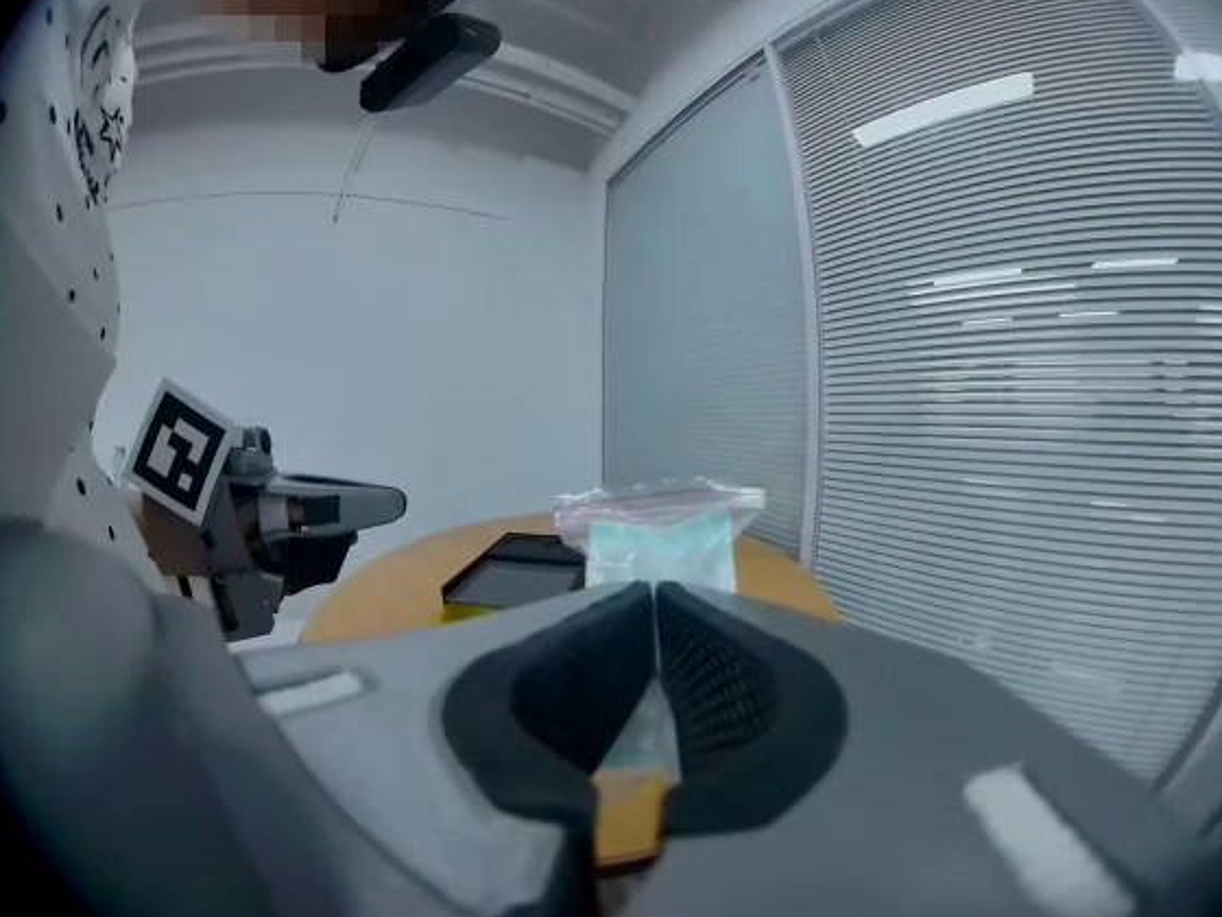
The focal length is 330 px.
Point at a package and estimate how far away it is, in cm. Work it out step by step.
Pixel: (677, 527)
Opposite edges: (556, 529), (735, 535)
Span in pixels = sqrt((735 - 556)^2 + (535 - 529)^2) = 179 px
True span: about 7.0 cm
Distance from the camera = focal length * true span / span in pixels = 330 * 7.0 / 179 = 12.9 cm
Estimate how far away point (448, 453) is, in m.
1.427
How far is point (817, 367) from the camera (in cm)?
78.2
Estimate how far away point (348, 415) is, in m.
1.176
